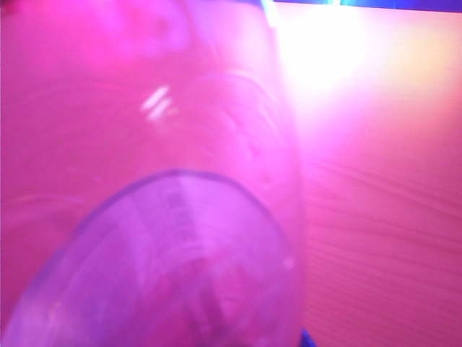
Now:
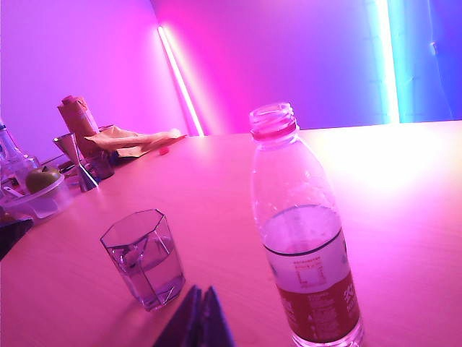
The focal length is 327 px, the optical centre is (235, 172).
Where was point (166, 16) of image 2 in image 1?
out of view
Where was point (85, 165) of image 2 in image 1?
out of view
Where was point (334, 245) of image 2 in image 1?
out of view
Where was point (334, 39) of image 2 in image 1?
out of view
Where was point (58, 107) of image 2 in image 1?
out of view
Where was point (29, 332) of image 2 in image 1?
out of view
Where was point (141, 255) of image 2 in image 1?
out of view
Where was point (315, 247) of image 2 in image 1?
out of view
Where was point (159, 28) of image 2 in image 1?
out of view
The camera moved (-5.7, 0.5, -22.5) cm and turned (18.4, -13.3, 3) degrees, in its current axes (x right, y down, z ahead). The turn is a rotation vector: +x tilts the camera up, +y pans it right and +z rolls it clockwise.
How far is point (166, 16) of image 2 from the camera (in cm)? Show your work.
Match in image 1: out of view, so can't triangulate
Estimated depth ≈ 238.2 cm
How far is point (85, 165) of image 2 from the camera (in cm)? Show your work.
Match in image 1: out of view, so can't triangulate
Estimated depth ≈ 99.8 cm
